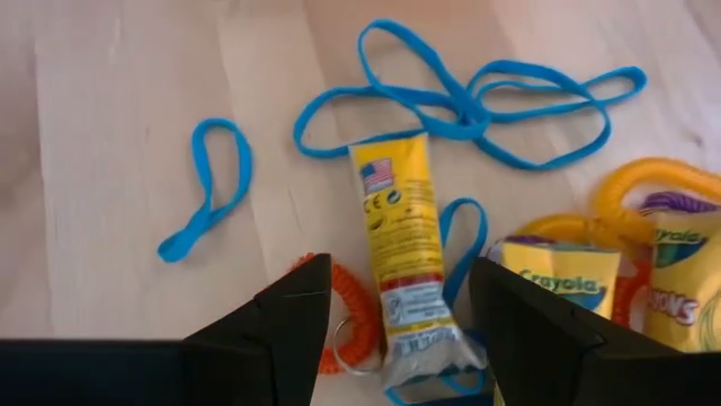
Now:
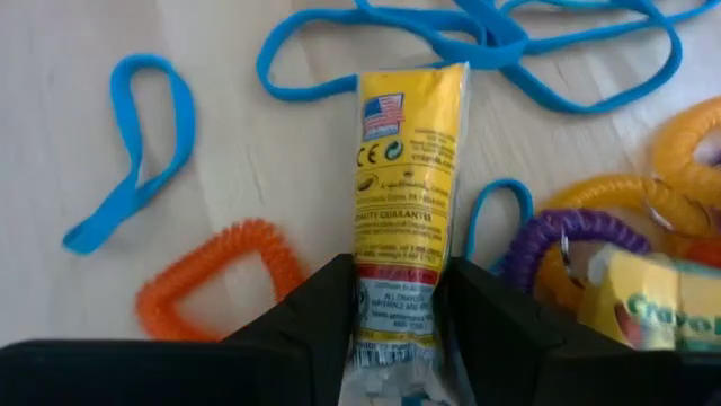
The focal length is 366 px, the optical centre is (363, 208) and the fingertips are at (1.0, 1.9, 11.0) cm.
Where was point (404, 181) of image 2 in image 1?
[408, 215]
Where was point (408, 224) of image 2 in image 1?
[417, 244]
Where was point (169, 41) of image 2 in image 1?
[234, 106]
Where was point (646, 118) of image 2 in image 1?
[590, 172]
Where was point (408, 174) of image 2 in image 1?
[409, 210]
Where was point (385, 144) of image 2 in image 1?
[386, 194]
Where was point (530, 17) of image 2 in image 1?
[504, 95]
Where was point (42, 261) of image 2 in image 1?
[139, 266]
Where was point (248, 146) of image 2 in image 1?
[289, 188]
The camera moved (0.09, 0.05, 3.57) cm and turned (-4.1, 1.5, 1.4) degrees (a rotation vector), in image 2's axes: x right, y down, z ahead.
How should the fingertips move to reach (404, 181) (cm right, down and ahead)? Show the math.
Match in image 1: (408, 215)
Lens distortion: small
Corrected for the turn = (408, 215) rotated by (4.1, -1.5, -1.4) degrees = (398, 188)
Disparity in y = 188 − 181 = 7 px, too small to triangulate
Depth ≈ 9.3 cm
Right of the camera = (x − centre x) × depth / focal length = (404 − 363) × 9.3 / 366 = 1.0 cm
Down from the camera = (y − centre y) × depth / focal length = (181 − 208) × 9.3 / 366 = -0.7 cm
Offset = (right, down, depth) − fingertips = (1.0, -0.7, 9.3) − (1.0, 1.9, 11.0) = (0.0, -2.6, -1.7) cm
Would closing now pinch that exact spot? no
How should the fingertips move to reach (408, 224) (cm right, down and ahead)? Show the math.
Match in image 1: (417, 244)
Lens distortion: small
Corrected for the turn = (417, 244) rotated by (4.1, -1.5, -1.4) degrees = (408, 216)
Disparity in y = 216 − 224 = -8 px, too small to triangulate
Depth ≈ 9.2 cm
Right of the camera = (x − centre x) × depth / focal length = (408 − 363) × 9.2 / 366 = 1.1 cm
Down from the camera = (y − centre y) × depth / focal length = (224 − 208) × 9.2 / 366 = 0.4 cm
Offset = (right, down, depth) − fingertips = (1.1, 0.4, 9.2) − (1.0, 1.9, 11.0) = (0.1, -1.5, -1.8) cm
Would closing now pinch that exact spot? no
